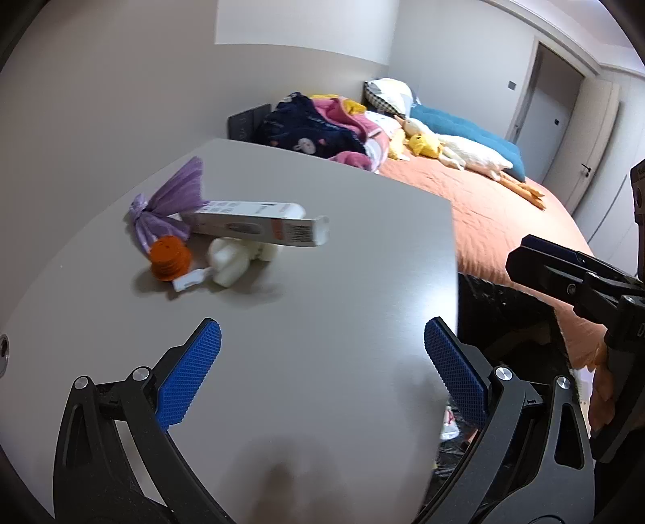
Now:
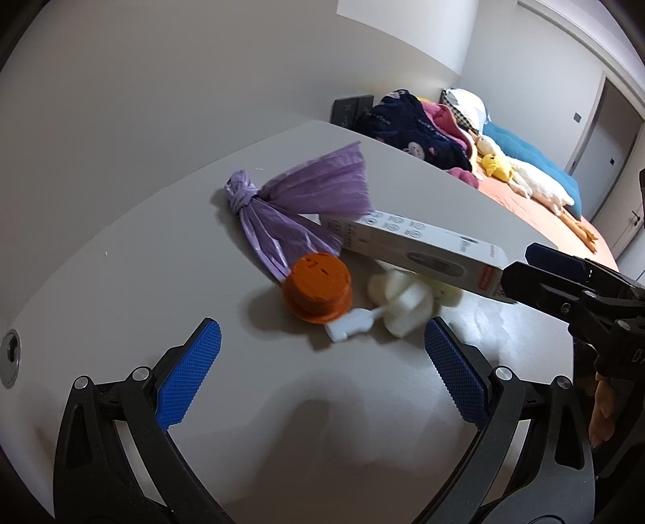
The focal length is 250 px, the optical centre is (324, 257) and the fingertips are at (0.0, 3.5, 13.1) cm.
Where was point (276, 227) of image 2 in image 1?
[154, 227]
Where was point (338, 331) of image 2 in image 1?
[179, 284]
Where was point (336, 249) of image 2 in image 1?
[186, 234]
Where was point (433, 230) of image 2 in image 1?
[245, 204]
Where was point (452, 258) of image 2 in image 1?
[251, 220]
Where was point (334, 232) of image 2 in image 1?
[187, 223]
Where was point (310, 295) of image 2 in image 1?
[157, 261]
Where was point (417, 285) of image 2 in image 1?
[230, 246]
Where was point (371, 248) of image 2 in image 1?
[208, 228]
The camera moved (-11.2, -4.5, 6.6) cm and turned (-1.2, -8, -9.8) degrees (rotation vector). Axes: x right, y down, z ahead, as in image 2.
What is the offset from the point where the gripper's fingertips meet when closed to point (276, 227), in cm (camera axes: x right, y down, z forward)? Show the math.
Match in image 1: (154, 227)
Lens distortion: too large to triangulate
Estimated depth ≈ 18.8 cm
Right of the camera = (x - centre x) * depth / focal length = (276 - 324) * 18.8 / 250 = -3.6 cm
Down from the camera = (y - centre y) * depth / focal length = (227 - 257) * 18.8 / 250 = -2.3 cm
From the fingertips = (right, down, depth) - fingertips = (-3.6, -2.3, 18.8) - (0.0, 3.5, 13.1) = (-3.6, -5.8, 5.7) cm
Between the fingers? no
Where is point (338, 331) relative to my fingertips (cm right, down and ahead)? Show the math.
Match in image 1: (179, 284)
Lens distortion: too large to triangulate
Estimated depth ≈ 14.7 cm
Right of the camera ≈ 0.9 cm
Down from the camera ≈ 4.5 cm
From the fingertips = (right, down, depth) - fingertips = (0.9, 4.5, 14.7) - (0.0, 3.5, 13.1) = (0.9, 1.0, 1.6) cm
Between the fingers? maybe
